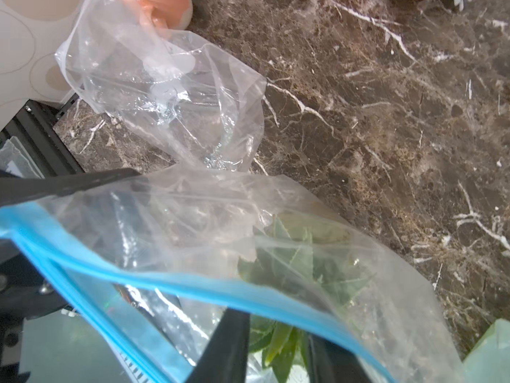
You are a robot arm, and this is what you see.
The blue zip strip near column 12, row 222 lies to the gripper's left.
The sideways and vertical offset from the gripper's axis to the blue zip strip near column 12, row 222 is 94 millimetres to the left and 32 millimetres up.
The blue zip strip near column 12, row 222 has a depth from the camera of 87 millimetres.
